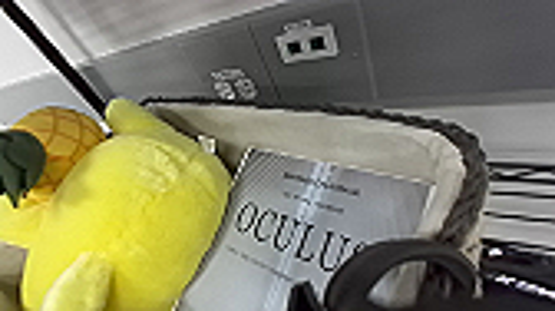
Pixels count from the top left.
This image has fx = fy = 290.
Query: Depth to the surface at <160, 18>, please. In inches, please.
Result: I'd estimate 17.6 in.
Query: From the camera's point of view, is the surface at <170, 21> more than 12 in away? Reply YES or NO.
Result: YES
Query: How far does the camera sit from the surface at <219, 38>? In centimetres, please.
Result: Around 36.1 cm.
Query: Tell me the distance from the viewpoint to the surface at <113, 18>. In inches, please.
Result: Looks like 19.5 in.
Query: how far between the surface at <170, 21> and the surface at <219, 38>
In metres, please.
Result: My estimate is 0.134 m.
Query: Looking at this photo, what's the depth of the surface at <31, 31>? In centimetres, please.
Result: Around 50.0 cm.
